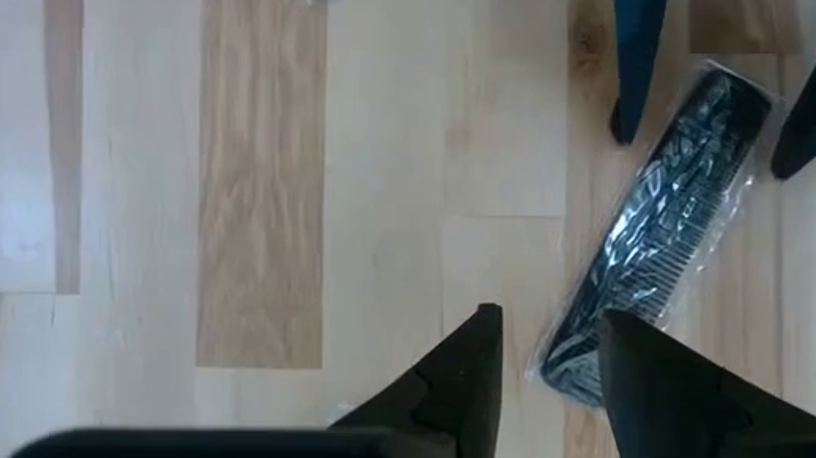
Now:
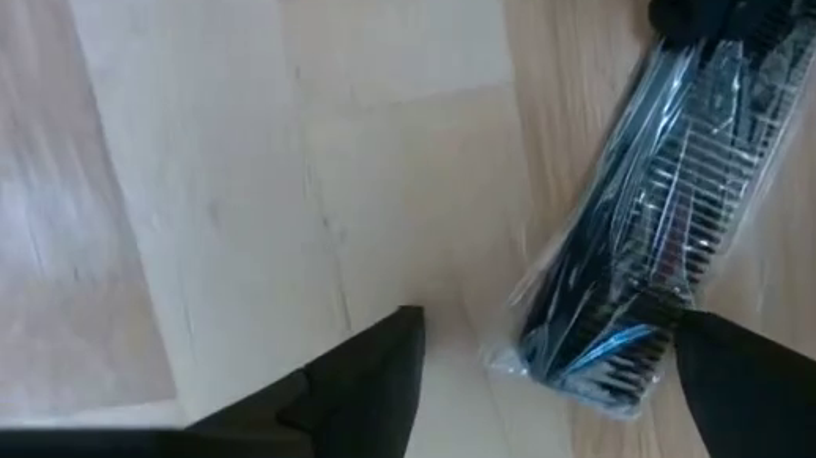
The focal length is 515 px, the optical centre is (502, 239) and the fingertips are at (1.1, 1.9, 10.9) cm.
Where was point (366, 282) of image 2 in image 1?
[456, 309]
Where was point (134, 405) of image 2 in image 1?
[294, 369]
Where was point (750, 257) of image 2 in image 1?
[683, 325]
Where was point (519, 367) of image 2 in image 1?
[539, 379]
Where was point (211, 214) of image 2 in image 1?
[373, 259]
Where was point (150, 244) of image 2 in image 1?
[330, 271]
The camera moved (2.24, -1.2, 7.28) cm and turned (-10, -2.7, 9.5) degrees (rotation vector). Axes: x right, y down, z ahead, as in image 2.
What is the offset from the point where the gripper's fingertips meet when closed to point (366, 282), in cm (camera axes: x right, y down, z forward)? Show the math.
In image 1: (456, 309)
Lens distortion: small
With the camera's turn undone = (456, 309) rotated by (10, 2.7, -9.5) degrees = (485, 224)
Parallax in x = 485 − 366 = 119 px
Pixels from centre = 485 − 502 = -17 px
Depth = (focal length × move right − pixels from centre × move ahead) ÷ parallax = (515 × 2.24 − (-17) × 7.28) ÷ 119 = (1153.6 − (-123.76)) ÷ 119 = 1277.36 ÷ 119 = 10.7 cm
Right of the camera = (x − centre x) × depth ÷ focal length = (366 − 502) × 10.7 ÷ 515 = -2.8 cm
Down from the camera = (y − centre y) × depth ÷ focal length = (282 − 239) × 10.7 ÷ 515 = 0.9 cm
Offset = (right, down, depth) − fingertips = (-2.8, 0.9, 10.7) − (1.1, 1.9, 10.9) = (-3.9, -1.0, -0.2) cm
If I closed now, would that point be between the fingertips? maybe
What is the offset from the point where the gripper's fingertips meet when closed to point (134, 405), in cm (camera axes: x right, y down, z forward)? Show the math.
In image 1: (294, 369)
Lens distortion: small
With the camera's turn undone = (294, 369) rotated by (10, 2.7, -9.5) degrees = (344, 304)
Parallax in x = 344 − 134 = 210 px
Pixels from centre = 344 − 502 = -158 px
Depth = (focal length × move right − pixels from centre × move ahead) ÷ parallax = (515 × 2.24 − (-158) × 7.28) ÷ 210 = (1153.6 − (-1150.24)) ÷ 210 = 2303.84 ÷ 210 = 11.0 cm
Right of the camera ≈ -8.0 cm
Down from the camera ≈ 3.6 cm
Offset = (right, down, depth) − fingertips = (-8.0, 3.6, 11.0) − (1.1, 1.9, 10.9) = (-9.1, 1.7, 0.1) cm
If I closed now, would that point be between the fingertips? no
